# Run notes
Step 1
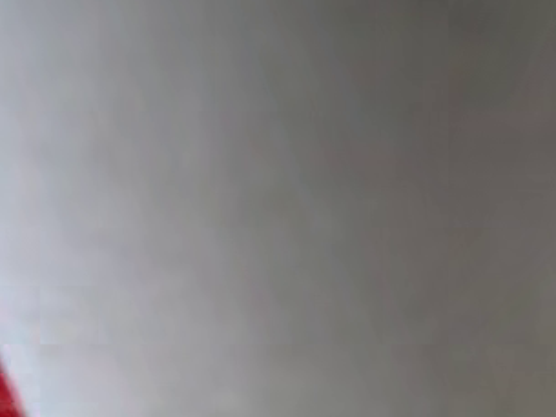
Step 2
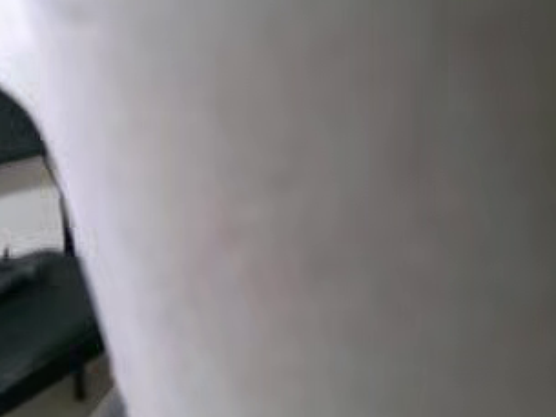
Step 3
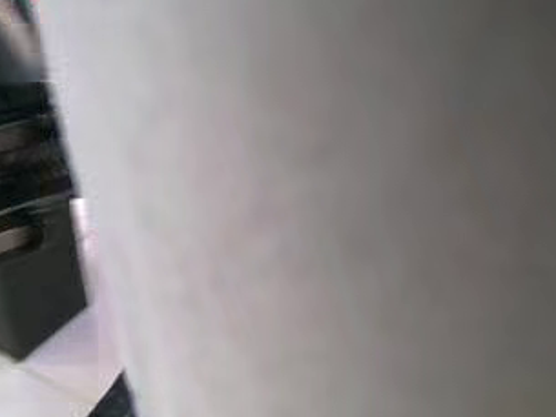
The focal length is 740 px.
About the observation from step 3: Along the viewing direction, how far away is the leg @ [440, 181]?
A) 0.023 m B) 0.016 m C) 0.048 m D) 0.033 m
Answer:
C) 0.048 m
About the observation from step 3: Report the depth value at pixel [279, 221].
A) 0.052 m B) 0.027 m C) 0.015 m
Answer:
A) 0.052 m
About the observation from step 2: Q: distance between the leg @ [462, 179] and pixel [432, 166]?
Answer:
0.002 m
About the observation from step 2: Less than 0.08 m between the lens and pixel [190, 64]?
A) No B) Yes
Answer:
B) Yes
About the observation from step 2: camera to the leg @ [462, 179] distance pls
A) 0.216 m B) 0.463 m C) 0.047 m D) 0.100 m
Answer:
C) 0.047 m
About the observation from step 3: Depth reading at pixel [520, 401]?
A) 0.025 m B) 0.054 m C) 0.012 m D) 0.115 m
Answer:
B) 0.054 m
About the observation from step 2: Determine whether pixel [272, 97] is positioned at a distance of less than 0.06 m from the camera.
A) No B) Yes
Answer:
B) Yes
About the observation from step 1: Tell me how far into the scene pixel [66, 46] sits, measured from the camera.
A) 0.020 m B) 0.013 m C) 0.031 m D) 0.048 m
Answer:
D) 0.048 m
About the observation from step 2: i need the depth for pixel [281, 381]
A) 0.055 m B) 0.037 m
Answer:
A) 0.055 m
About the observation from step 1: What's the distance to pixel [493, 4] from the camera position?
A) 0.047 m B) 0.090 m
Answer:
A) 0.047 m
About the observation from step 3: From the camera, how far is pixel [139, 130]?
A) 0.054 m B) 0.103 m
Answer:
A) 0.054 m
